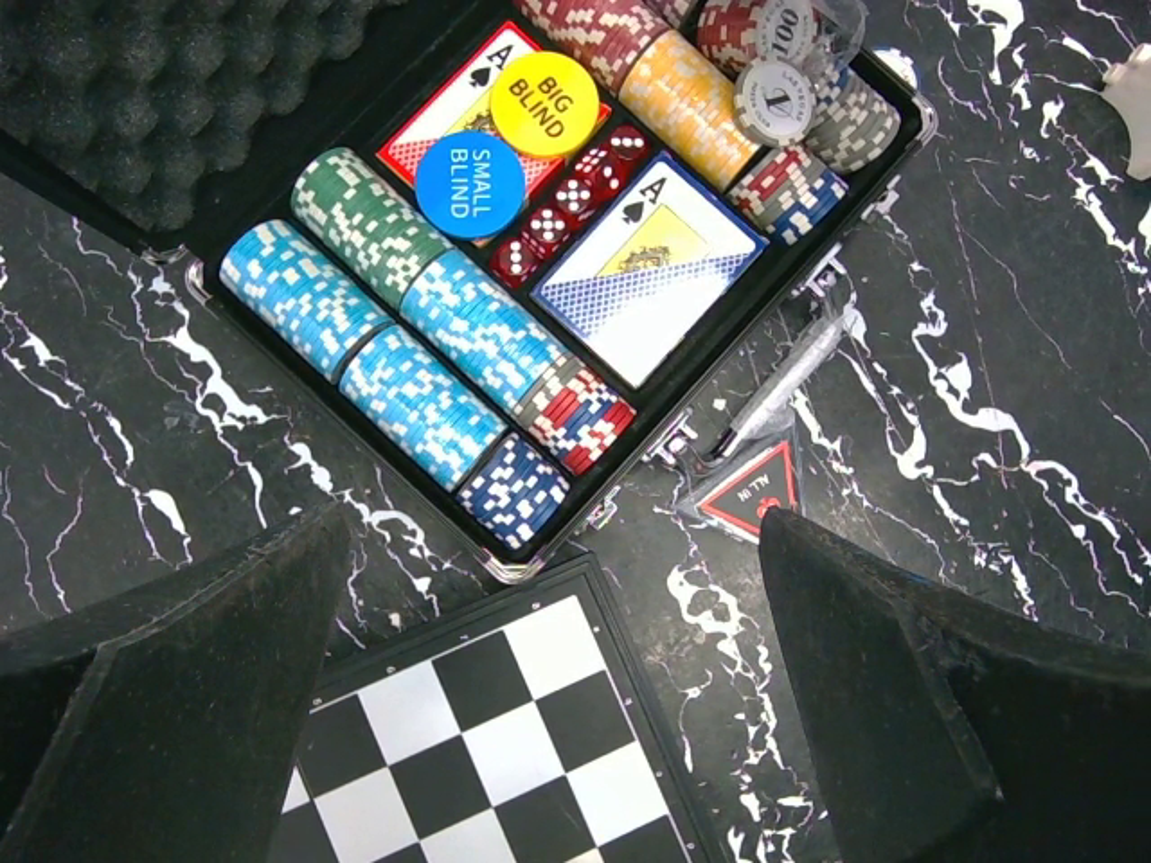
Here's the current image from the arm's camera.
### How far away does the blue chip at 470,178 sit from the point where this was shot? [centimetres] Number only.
31.9

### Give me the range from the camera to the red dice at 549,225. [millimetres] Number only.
325

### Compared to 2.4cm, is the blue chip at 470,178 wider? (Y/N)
Y

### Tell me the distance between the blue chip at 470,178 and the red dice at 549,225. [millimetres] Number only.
41

